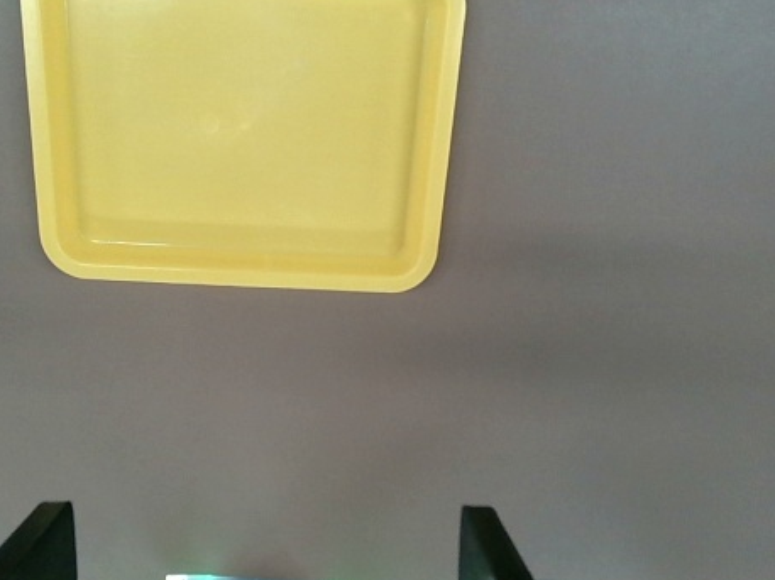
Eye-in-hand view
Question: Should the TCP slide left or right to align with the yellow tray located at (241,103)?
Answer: The answer is left.

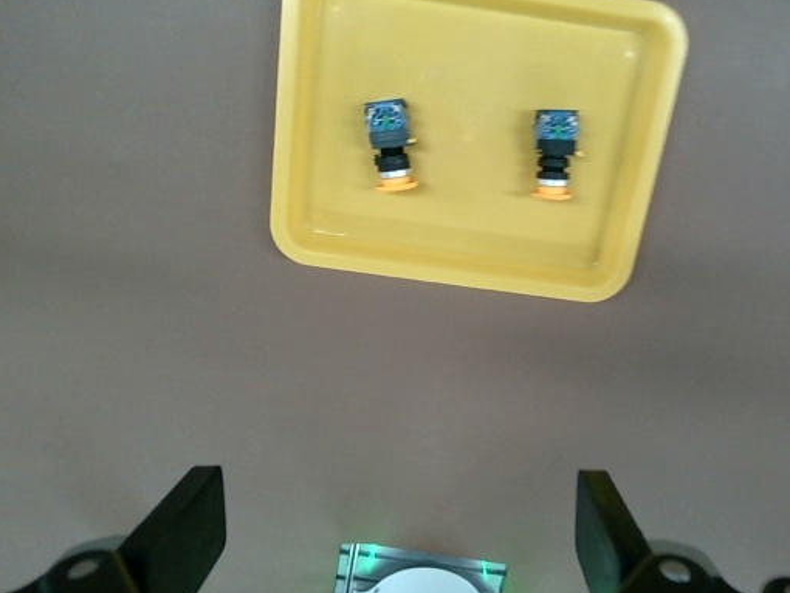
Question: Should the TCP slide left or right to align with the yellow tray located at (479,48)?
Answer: The answer is right.

